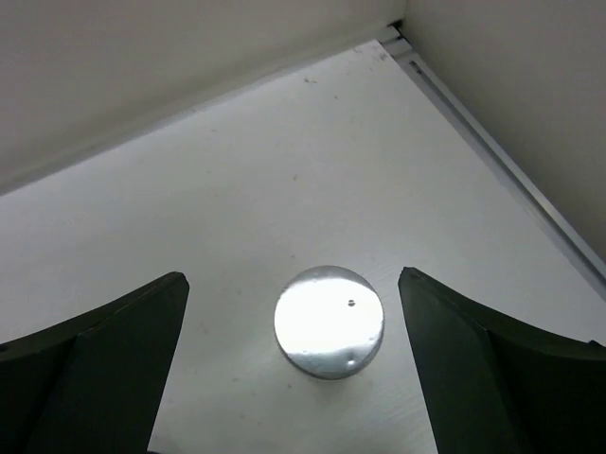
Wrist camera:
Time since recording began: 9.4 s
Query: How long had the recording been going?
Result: 9.4 seconds
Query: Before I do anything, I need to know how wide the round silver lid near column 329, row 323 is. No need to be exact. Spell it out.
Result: Six centimetres
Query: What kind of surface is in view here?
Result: A plain, pale flat surface
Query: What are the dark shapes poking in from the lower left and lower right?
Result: They look like the two black fingers of a gripper.
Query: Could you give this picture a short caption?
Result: Shiny disc between gripper fingers
